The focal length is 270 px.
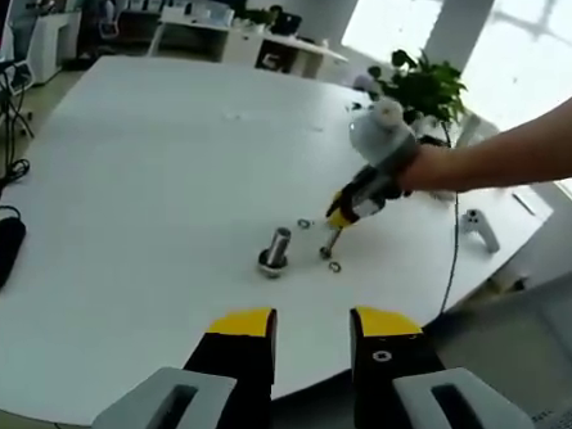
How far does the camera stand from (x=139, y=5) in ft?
11.099

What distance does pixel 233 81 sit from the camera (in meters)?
0.889

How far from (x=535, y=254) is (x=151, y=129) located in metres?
2.758

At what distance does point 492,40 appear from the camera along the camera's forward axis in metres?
1.745

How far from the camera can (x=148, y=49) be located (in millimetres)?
3672

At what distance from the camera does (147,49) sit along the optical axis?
12.098ft

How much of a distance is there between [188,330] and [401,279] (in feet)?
1.019

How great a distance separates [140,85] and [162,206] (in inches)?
20.88

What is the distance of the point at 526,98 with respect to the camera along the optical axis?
5.368 feet

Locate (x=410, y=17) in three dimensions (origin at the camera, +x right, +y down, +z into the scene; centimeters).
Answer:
(163.5, -262.9, 266.3)

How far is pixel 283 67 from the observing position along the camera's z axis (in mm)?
3533

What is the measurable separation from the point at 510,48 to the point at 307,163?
2815mm

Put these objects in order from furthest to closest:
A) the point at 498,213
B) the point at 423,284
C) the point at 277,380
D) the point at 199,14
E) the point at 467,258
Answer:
the point at 199,14
the point at 498,213
the point at 467,258
the point at 423,284
the point at 277,380

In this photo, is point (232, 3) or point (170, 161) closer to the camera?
point (170, 161)

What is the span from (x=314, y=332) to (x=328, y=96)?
102.0cm

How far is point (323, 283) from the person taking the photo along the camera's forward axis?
34.8 cm

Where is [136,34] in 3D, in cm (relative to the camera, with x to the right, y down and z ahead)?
(-293.5, -327.3, 373.5)

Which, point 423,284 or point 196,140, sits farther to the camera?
point 196,140

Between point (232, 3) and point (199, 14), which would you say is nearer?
point (199, 14)

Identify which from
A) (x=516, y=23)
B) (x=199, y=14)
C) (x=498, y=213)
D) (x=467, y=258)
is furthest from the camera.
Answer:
(x=199, y=14)

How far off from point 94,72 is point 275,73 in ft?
2.637

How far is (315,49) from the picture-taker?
2.994 meters

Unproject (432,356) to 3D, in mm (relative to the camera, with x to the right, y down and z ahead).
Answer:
(45, 47, 70)
